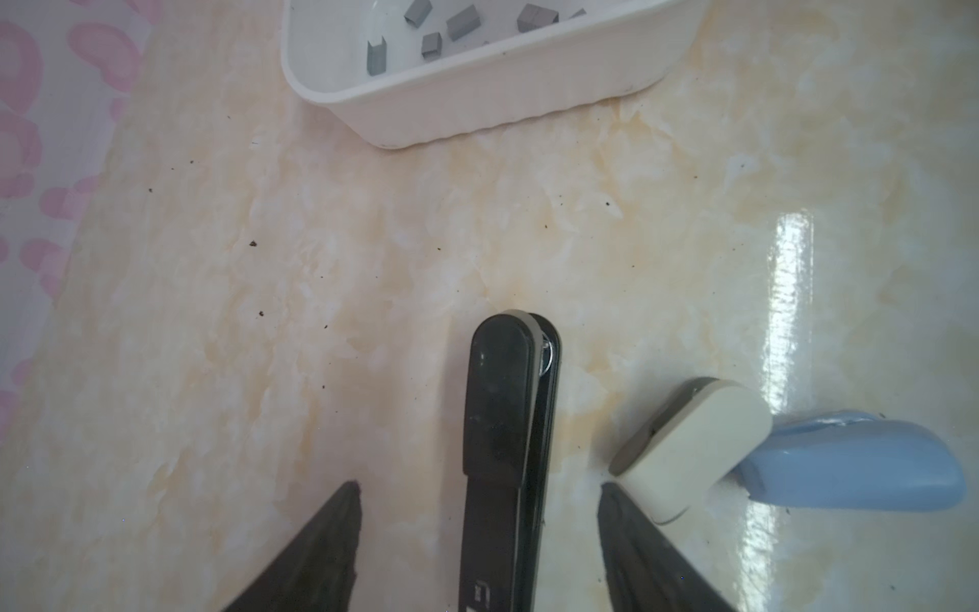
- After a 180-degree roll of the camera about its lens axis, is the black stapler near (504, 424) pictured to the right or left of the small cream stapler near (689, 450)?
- right
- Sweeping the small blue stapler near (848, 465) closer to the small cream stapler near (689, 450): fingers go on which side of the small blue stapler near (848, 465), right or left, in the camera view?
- right
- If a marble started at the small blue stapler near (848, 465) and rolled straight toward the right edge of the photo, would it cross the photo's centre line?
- no
